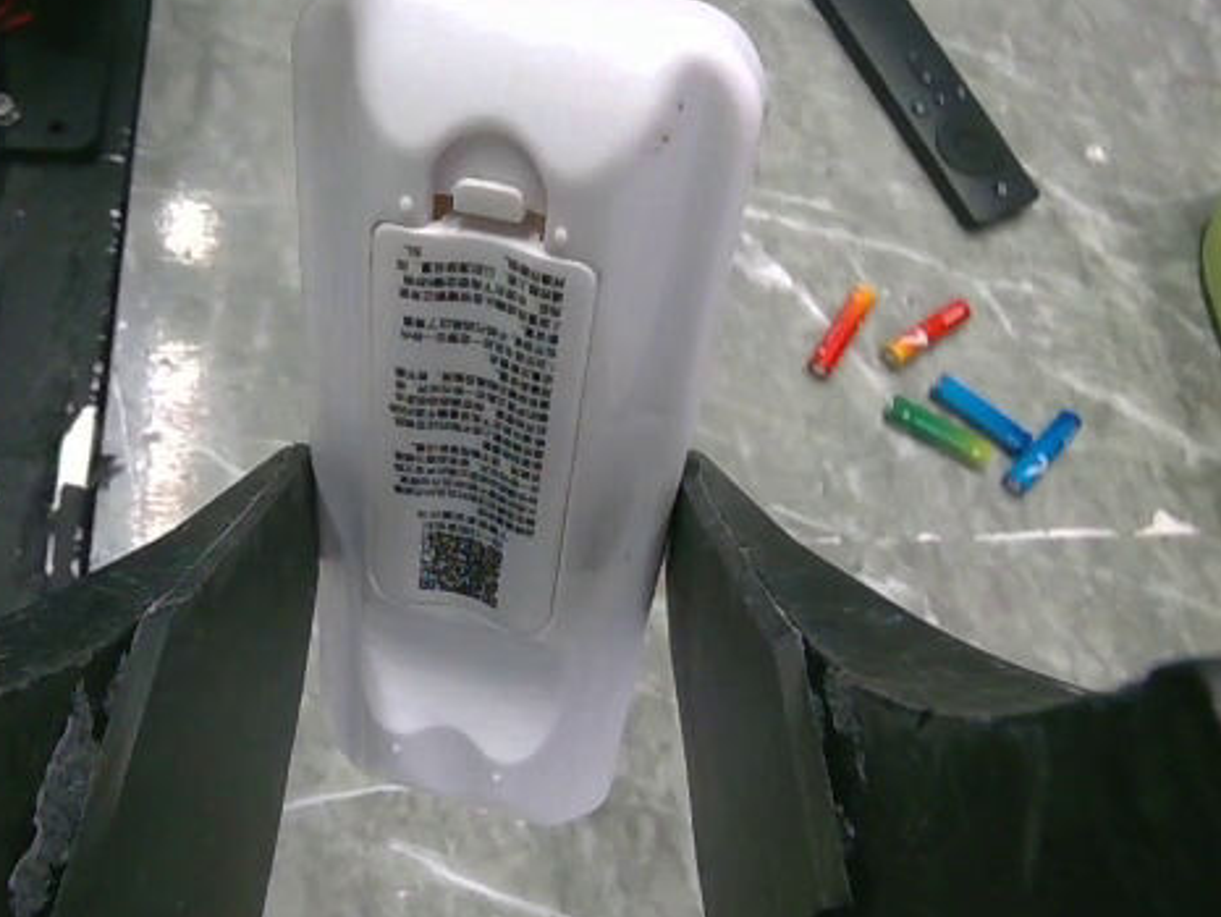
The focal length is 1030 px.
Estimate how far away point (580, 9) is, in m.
0.098
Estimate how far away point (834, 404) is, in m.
0.414
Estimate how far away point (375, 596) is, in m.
0.137
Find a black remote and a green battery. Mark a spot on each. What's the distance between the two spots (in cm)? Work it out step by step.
Black remote: at (955, 140), depth ≈ 45.9 cm
Green battery: at (907, 415), depth ≈ 40.9 cm
Difference across the image ≈ 12.6 cm
Depth difference = 45.9 − 40.9 = 5.0 cm
Total distance = √(difference across the image² + depth difference²) = √(12.6² + 5.0²) = 13.6 cm
